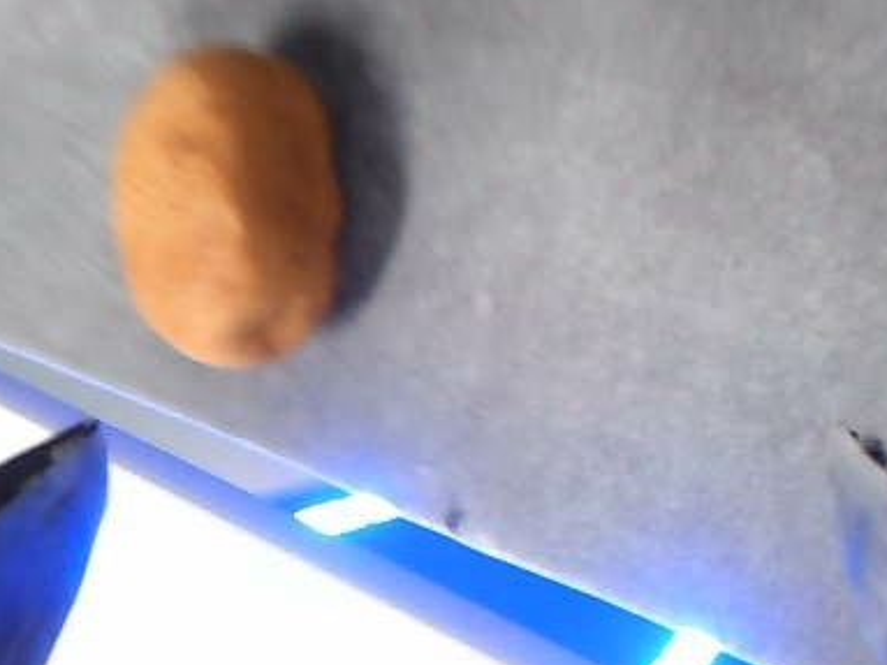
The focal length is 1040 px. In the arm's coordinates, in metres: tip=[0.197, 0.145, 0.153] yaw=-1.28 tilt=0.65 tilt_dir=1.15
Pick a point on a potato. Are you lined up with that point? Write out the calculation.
Potato: at (228, 205)
Going straight down, the gripper lands at: (487, 451)
Error right in the picture ≈ -0.134 m
Error up in the picture ≈ 0.041 m
Picture right, in the arm's axes = (cos(yaw), sin(yaw)) = (cos(-1.28), sin(-1.28)) = (0.287, -0.958)
Picture up, in the arm's axes = (-sin(yaw), cos(yaw)) = (0.958, 0.287)
Move = error right * picture right + error up * picture up = -0.134 * (0.287, -0.958) + 0.041 * (0.958, 0.287) = (0.001, 0.140) m
New position = tip + move = (0.197, 0.145) + (0.001, 0.140) = (0.198, 0.285) m
Distance to move = sqrt(0.001^2 + 0.140^2) = 0.140 m
Lined up (within 0.02 m)? 0.140 >= 0.02, so no
